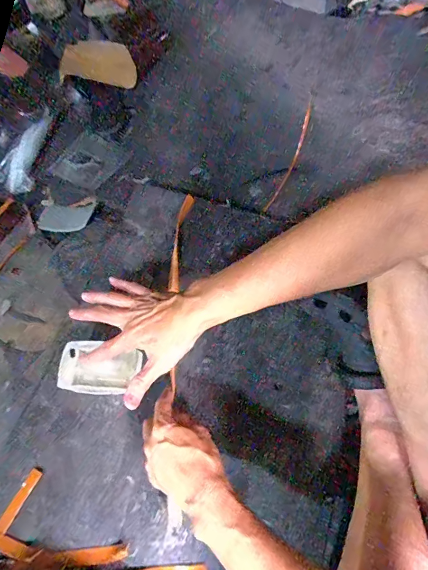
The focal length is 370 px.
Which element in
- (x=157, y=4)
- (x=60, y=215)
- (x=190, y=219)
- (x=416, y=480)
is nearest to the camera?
(x=416, y=480)

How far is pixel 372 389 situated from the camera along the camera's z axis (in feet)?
1.55

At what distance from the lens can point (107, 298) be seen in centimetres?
46.1

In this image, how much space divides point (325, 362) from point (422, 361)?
0.13 m

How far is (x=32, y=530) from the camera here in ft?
1.49

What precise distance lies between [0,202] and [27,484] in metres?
0.48

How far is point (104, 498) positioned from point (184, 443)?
0.16 meters

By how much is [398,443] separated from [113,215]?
539 mm

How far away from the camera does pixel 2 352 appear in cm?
57.0

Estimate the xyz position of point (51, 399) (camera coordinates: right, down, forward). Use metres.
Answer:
(-0.225, 0.159, 0.507)

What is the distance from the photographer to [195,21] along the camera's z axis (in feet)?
2.38

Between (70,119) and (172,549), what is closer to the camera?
(172,549)

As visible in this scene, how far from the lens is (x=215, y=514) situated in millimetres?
348

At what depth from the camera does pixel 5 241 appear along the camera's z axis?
66.2 cm

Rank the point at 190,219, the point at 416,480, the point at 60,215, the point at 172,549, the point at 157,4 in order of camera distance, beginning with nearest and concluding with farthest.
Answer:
the point at 416,480 < the point at 172,549 < the point at 190,219 < the point at 60,215 < the point at 157,4

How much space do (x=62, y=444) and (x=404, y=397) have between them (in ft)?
1.43

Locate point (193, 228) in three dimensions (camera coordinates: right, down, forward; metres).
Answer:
(-0.032, -0.089, 0.577)

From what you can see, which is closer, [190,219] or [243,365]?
[243,365]

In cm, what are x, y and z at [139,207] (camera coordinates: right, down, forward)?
(-12.5, -13.0, 61.4)

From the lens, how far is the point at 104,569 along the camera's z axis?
43.2 cm

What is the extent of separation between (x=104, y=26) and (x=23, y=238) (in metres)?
0.49

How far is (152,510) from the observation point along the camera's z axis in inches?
18.43

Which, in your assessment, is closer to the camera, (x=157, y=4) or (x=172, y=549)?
(x=172, y=549)
